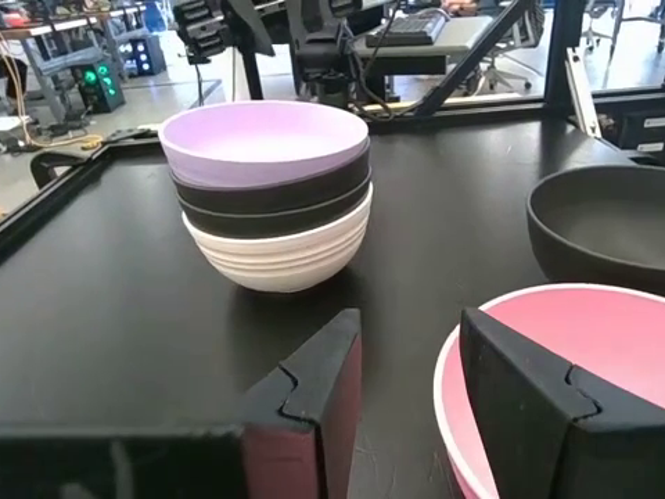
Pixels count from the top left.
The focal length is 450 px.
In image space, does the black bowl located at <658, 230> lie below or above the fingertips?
The black bowl located at <658, 230> appears above the fingertips in the shot.

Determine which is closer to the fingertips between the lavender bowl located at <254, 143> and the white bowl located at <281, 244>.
The closer one is the white bowl.

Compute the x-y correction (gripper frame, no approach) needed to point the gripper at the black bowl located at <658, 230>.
Move 0.213 metres right and 0.046 metres down.

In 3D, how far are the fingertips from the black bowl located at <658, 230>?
The gap is 0.320 metres.

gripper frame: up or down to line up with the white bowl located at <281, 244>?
Go down.

